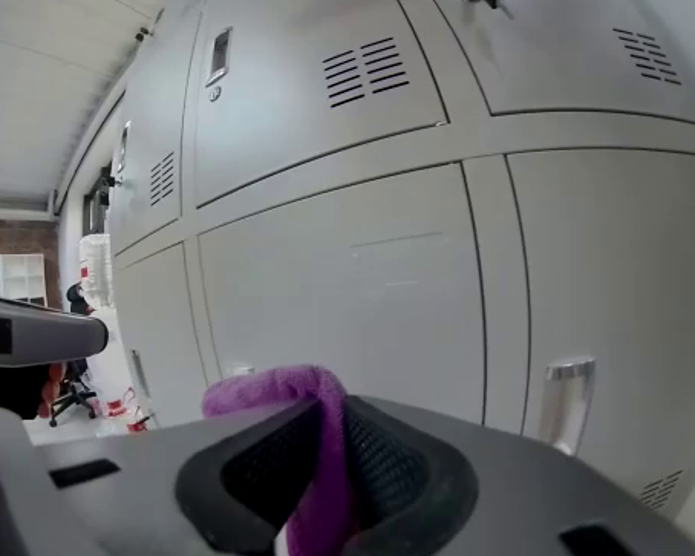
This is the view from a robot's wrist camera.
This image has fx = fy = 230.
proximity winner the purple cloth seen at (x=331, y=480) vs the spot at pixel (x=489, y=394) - the purple cloth seen at (x=331, y=480)
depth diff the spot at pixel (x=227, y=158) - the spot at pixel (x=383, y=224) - 1.7 in
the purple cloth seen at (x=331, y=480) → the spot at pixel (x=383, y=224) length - 6.0 in
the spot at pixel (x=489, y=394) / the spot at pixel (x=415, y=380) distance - 2.2 in
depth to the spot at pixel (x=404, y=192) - 6.1 in
